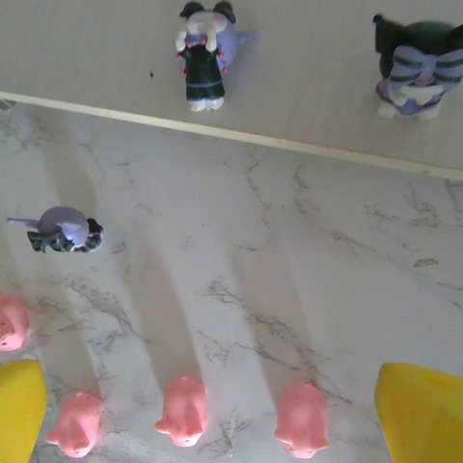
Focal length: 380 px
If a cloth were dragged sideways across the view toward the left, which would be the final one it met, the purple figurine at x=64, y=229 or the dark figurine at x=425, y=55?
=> The purple figurine.
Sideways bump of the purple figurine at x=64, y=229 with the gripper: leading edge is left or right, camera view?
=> Left.
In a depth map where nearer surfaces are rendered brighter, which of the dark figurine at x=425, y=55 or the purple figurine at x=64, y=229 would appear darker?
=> The purple figurine.
